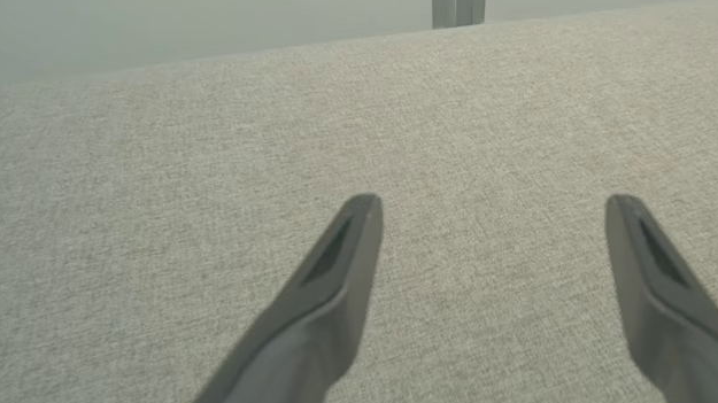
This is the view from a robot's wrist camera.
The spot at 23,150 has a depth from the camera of 28.8 cm.
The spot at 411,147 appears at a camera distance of 26.0 cm.
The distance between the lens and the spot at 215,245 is 22.0 cm.
